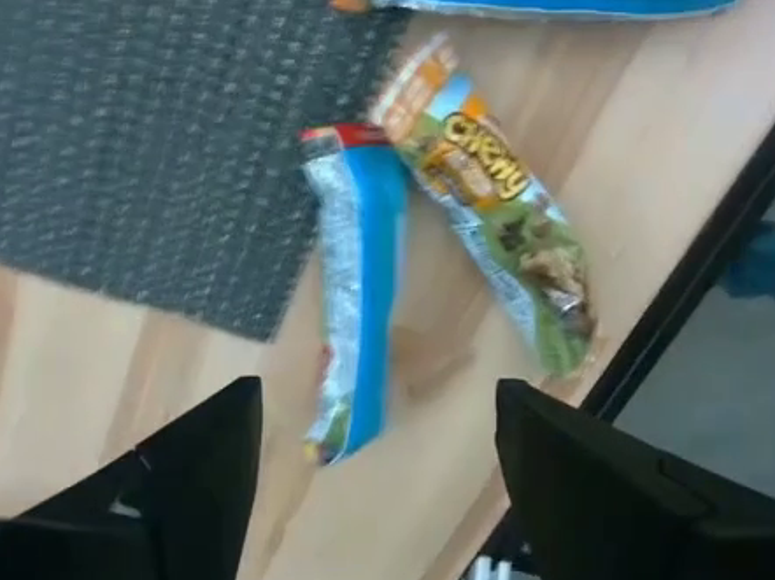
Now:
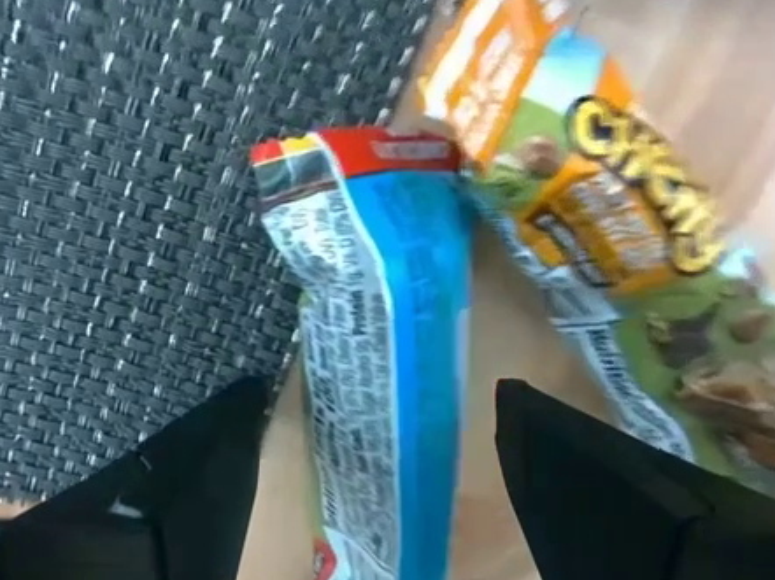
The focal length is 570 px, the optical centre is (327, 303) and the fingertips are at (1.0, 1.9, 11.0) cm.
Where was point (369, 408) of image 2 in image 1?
[350, 258]
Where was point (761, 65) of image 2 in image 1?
[569, 93]
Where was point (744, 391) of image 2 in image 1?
[546, 266]
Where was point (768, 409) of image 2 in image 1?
[558, 276]
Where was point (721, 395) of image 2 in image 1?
[536, 269]
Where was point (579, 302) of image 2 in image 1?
[461, 215]
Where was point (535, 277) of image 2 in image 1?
[436, 200]
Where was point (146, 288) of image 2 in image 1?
[240, 199]
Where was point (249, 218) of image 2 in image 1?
[293, 165]
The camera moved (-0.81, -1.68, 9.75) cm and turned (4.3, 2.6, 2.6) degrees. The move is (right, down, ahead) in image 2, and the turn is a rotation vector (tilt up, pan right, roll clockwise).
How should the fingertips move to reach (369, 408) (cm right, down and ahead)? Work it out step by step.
Same point in image 1: (350, 258)
Lens distortion: small
Without the rotation = (350, 258) rotated by (-4.3, -2.6, -2.6) degrees = (323, 300)
Shift in y = 300 - 408 = -108 px
Pixels from centre = 300 - 303 = -3 px
Depth = (focal length * move down - pixels from centre * move ahead) / shift = (570 * (-1.68) - (-3) * 9.75) / (-108) = (-957.6 - (-29.25)) / (-108) = -928.35 / (-108) = 8.6 cm
Right of the camera = (x - centre x) * depth / focal length = (369 - 327) * 8.6 / 570 = 0.6 cm
Down from the camera = (y - centre y) * depth / focal length = (408 - 303) * 8.6 / 570 = 1.6 cm
Offset = (right, down, depth) - fingertips = (0.6, 1.6, 8.6) - (1.0, 1.9, 11.0) = (-0.4, -0.3, -2.4) cm
Between the fingers? maybe
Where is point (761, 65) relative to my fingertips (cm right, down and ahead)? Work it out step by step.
Same point in image 1: (569, 93)
Lens distortion: small
Without the rotation = (569, 93) rotated by (-4.3, -2.6, -2.6) degrees = (525, 134)
Shift in x = 525 - 761 = -236 px
Pixels from centre = 525 - 327 = 198 px
Depth = (focal length * move right - pixels from centre * move ahead) / shift = (570 * (-0.81) - 198 * 9.75) / (-236) = (-461.7 - 1930.5) / (-236) = -2392.2 / (-236) = 10.1 cm
Right of the camera = (x - centre x) * depth / focal length = (761 - 327) * 10.1 / 570 = 7.7 cm
Down from the camera = (y - centre y) * depth / focal length = (65 - 303) * 10.1 / 570 = -4.2 cm
Offset = (right, down, depth) - fingertips = (7.7, -4.2, 10.1) - (1.0, 1.9, 11.0) = (6.7, -6.1, -0.9) cm
Between the fingers? no
